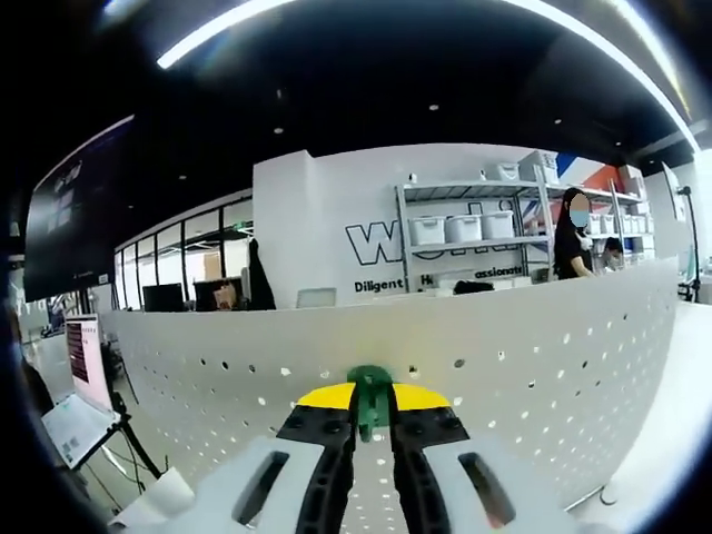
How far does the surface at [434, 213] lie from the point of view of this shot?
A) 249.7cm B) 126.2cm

A

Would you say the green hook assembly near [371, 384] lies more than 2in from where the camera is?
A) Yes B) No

A

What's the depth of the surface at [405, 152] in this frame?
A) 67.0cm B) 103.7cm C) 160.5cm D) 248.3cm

D

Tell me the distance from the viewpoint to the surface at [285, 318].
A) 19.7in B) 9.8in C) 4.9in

C

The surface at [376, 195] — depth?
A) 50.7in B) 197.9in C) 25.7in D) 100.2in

D

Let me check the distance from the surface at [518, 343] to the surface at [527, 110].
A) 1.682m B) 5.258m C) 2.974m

C

